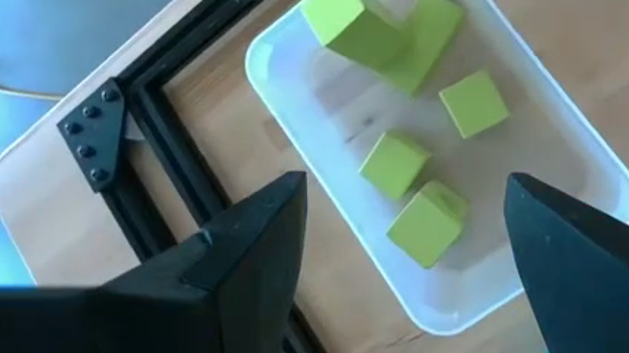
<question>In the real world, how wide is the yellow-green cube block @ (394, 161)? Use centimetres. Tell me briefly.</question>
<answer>From the image, the width of the yellow-green cube block @ (394, 161) is estimated at 3.0 centimetres.</answer>
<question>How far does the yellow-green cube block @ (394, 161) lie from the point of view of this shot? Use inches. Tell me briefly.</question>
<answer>The yellow-green cube block @ (394, 161) has a depth from the camera of 11.0 inches.</answer>
